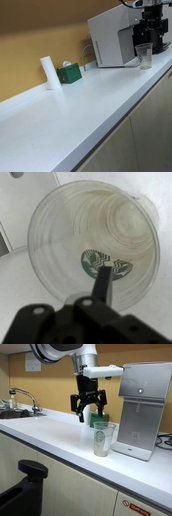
Check if the tray located at (7, 194) is closer to camera than the point at (1, 316). -> yes
Depth estimate for the point at (71, 331), please. [mm] Digits only. -> 115
Who's farther from the camera here, the point at (20, 224) or the point at (165, 196)? -> point at (20, 224)
Please tell me the depth of the point at (140, 174) as seen from the camera. [mm] Digits only. -> 295
